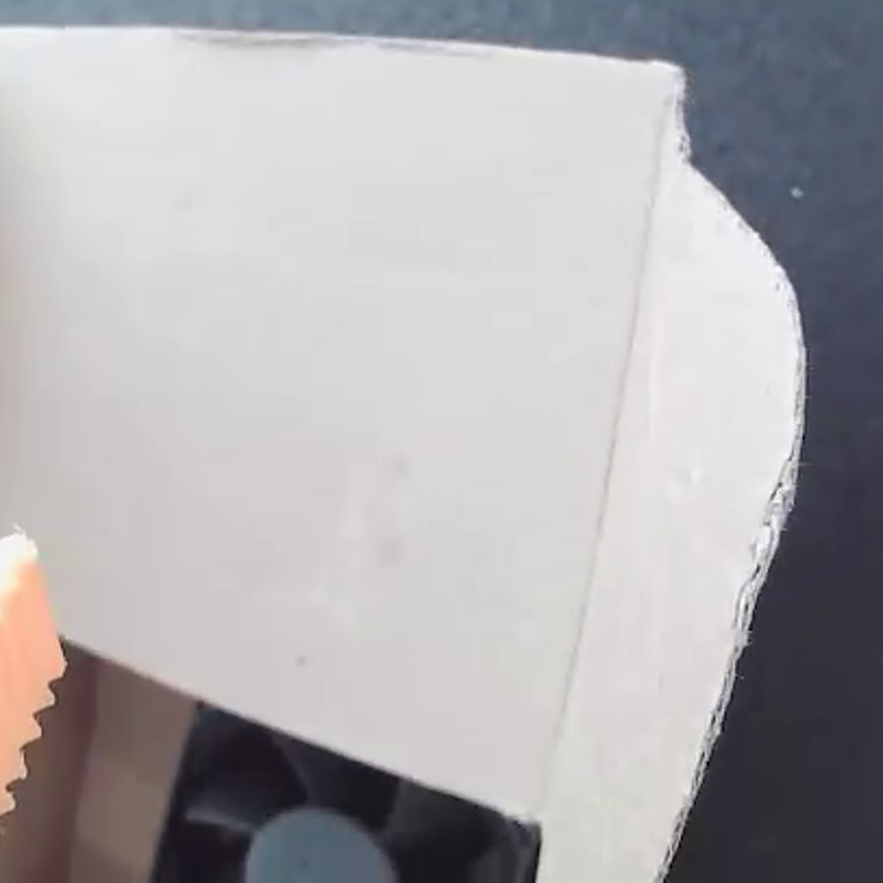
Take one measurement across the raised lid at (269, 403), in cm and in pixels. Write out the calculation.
Real size ≈ 12.3 cm
Edges: (254, 719), (288, 35)
Apparent size = √((288 − 254)² + (719 − 35)²) = 685 px
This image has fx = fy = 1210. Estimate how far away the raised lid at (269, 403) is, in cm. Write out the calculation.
Distance from the camera = focal length × real size / apparent size = 1210 × 12.3 / 685 = 21.7 cm
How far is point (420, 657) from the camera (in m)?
0.20
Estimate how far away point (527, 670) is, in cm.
18.8
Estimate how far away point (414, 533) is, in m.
0.20
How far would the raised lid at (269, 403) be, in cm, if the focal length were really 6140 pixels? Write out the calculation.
Distance from the camera = focal length × real size / apparent size = 6140 × 12.3 / 685 = 110.3 cm
